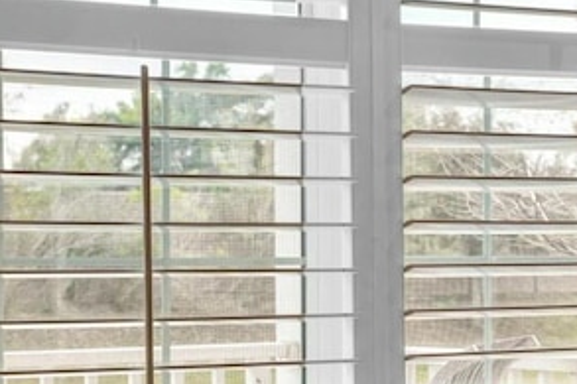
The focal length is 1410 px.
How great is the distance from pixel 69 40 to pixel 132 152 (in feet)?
0.71

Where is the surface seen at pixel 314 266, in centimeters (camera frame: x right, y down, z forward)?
(5, 14, 260)

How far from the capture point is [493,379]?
8.92 feet

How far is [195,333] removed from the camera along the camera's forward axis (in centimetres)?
249

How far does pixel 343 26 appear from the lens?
2610mm

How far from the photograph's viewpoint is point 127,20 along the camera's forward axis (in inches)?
96.6

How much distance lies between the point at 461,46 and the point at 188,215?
638mm

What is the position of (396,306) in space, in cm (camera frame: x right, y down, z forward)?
(20, 21, 262)

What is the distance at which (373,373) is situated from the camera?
2597 mm

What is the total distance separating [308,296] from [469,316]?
31cm

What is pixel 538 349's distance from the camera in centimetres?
273

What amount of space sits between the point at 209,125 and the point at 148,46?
180 millimetres

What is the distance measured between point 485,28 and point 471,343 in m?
0.61

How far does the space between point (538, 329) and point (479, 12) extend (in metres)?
0.63

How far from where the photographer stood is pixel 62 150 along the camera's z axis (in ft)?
7.97

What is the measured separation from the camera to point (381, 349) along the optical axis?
2.61 metres

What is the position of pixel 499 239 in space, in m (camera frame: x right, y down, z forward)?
(0.41, 0.09, 2.73)

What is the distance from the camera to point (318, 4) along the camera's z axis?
2650 millimetres
